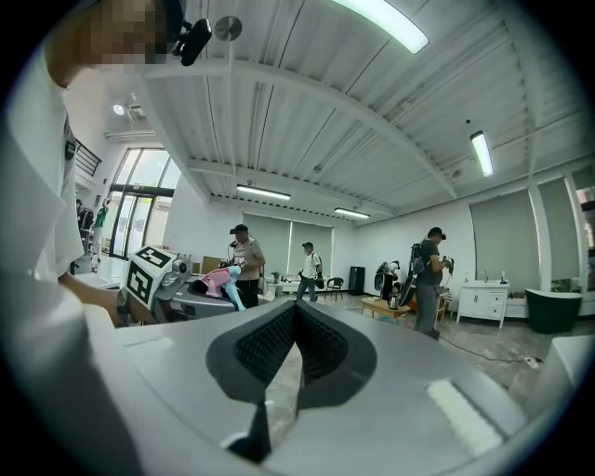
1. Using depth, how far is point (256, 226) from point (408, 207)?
~473.1 centimetres
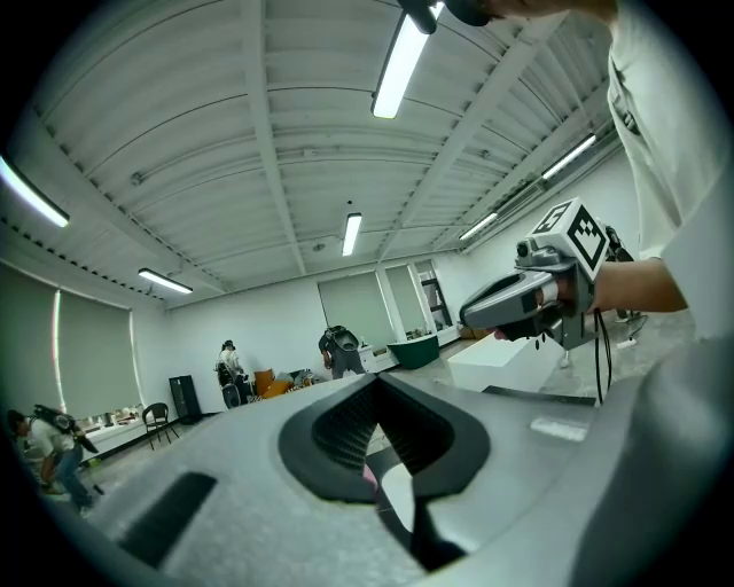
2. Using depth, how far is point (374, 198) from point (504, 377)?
~262.0 centimetres
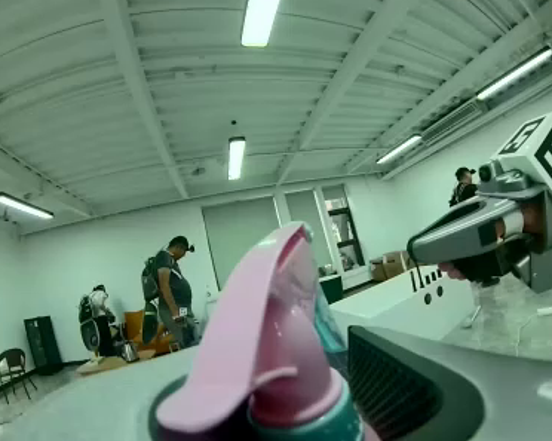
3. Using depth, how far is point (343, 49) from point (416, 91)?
~152.8 centimetres
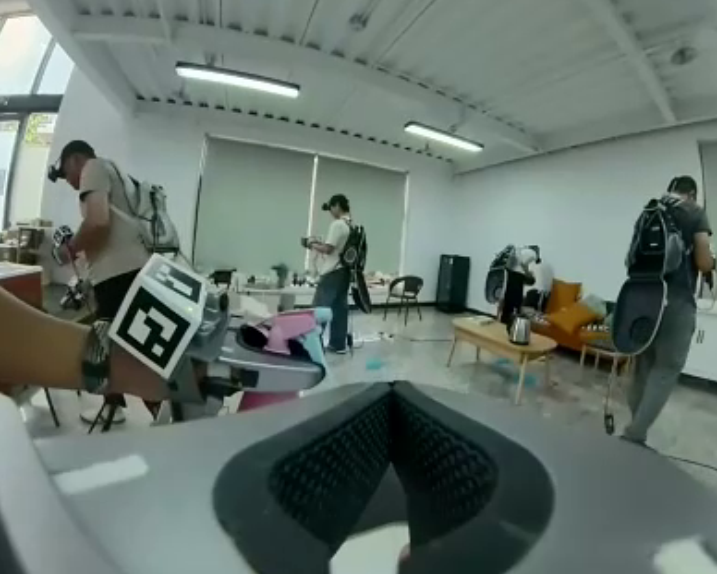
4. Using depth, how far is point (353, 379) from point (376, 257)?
~281.3 centimetres
